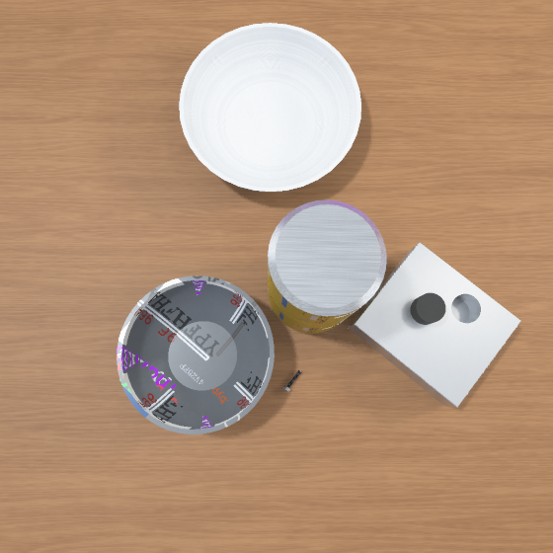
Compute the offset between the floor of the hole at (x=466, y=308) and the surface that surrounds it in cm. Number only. 2.2
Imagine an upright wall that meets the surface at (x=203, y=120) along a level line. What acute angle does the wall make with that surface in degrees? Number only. 46
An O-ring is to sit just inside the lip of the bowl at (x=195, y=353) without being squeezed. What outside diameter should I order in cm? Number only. 9.8
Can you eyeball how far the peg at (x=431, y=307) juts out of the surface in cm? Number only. 1.6
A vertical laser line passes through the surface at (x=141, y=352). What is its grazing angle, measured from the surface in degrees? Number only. 35
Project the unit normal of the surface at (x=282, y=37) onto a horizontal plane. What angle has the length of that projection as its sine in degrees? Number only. 61
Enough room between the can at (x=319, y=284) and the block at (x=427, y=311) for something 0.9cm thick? No.
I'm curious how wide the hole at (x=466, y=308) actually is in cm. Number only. 2.1
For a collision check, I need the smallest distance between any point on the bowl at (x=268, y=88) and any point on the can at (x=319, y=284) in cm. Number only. 3.8
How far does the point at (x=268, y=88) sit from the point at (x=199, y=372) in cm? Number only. 23.3
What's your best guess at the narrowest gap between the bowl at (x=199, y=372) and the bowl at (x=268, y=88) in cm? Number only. 7.2
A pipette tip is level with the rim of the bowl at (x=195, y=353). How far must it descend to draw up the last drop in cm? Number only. 3.9
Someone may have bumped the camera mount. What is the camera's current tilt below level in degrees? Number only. 79
